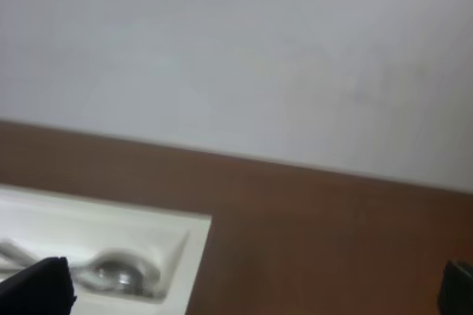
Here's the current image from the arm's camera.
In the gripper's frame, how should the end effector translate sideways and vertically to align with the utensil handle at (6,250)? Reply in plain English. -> It's 25.2 cm left and 19.6 cm down.
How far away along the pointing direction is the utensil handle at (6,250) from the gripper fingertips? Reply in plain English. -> 23.3 cm along the approach axis.
